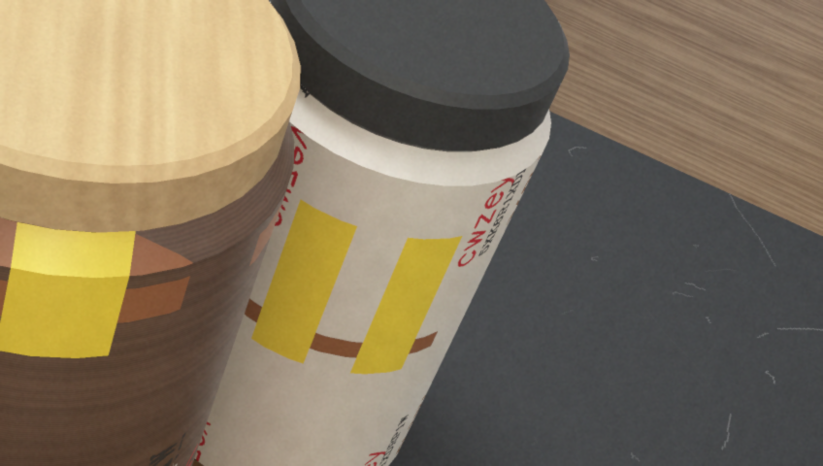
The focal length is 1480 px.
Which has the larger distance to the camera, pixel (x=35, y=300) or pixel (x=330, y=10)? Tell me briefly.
Pixel (x=330, y=10) is deeper.
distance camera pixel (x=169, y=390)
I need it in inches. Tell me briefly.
Its depth is about 11.1 in.
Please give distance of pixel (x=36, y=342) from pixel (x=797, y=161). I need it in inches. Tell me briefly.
roughly 61.6 in
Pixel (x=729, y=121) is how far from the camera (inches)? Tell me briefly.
About 68.7 in.
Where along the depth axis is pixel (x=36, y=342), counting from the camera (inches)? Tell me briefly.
Close to 10.0 in.
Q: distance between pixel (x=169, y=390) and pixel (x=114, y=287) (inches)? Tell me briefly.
Roughly 1.5 in.
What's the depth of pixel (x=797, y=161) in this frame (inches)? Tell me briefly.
The depth is 68.0 in.
